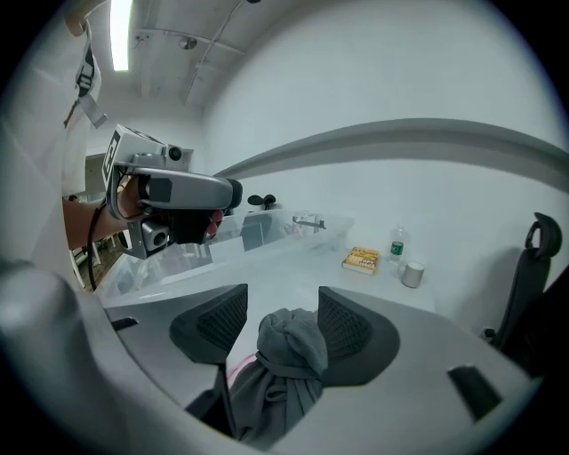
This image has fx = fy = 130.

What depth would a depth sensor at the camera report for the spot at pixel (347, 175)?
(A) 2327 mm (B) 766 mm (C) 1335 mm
(B) 766 mm
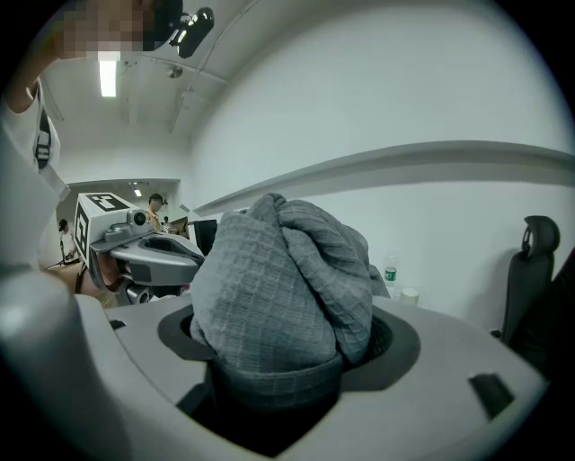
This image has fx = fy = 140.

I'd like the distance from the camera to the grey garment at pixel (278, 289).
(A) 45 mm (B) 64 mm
(B) 64 mm
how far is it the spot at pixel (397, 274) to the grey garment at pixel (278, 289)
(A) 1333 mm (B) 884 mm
(B) 884 mm
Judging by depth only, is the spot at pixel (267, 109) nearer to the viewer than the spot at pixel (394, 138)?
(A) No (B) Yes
(A) No
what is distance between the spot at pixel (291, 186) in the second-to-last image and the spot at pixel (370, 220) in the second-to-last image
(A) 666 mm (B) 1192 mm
(A) 666 mm
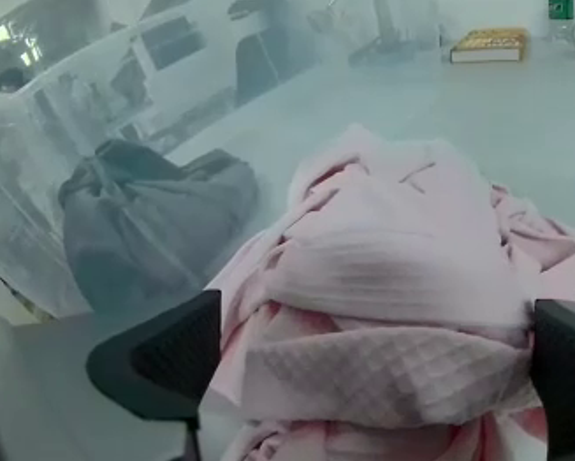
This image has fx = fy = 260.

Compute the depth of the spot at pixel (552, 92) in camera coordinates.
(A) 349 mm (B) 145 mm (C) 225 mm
(C) 225 mm
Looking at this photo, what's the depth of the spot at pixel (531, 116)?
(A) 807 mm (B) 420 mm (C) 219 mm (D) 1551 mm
(C) 219 mm
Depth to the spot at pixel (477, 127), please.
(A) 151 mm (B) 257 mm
(B) 257 mm
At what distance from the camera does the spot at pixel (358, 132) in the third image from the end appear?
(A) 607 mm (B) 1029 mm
(A) 607 mm
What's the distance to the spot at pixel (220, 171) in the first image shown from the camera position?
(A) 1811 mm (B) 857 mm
(A) 1811 mm
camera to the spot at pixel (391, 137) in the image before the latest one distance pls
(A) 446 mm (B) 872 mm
(A) 446 mm
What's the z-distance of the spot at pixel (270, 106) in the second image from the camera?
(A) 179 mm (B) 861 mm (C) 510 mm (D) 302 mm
(B) 861 mm
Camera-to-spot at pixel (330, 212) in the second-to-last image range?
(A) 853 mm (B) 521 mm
(A) 853 mm
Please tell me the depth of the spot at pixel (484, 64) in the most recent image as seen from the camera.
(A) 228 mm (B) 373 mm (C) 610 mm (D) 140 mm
(B) 373 mm
